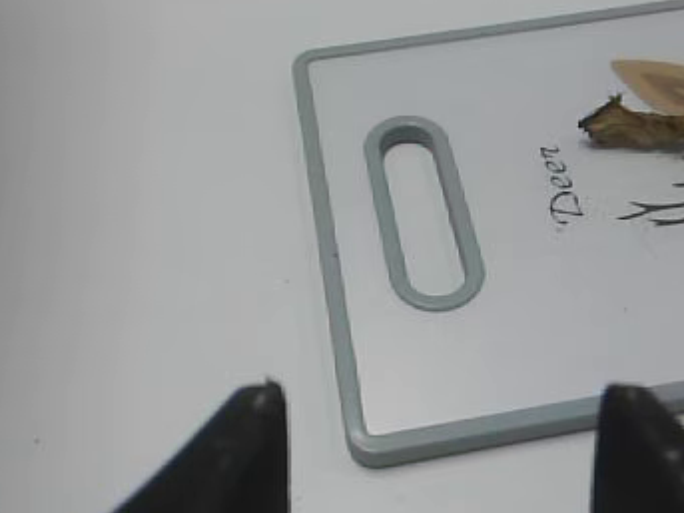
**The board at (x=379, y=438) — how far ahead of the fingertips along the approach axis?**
About 20.9cm along the axis.

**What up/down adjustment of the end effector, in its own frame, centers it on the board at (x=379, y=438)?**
You'd move 13.9cm down.

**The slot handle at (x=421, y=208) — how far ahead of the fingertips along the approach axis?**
About 30.7cm along the axis.

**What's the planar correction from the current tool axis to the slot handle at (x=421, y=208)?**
The gripper should go 0.4cm left and 8.5cm down.

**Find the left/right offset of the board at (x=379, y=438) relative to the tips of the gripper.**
Best guess: 1.9cm left.

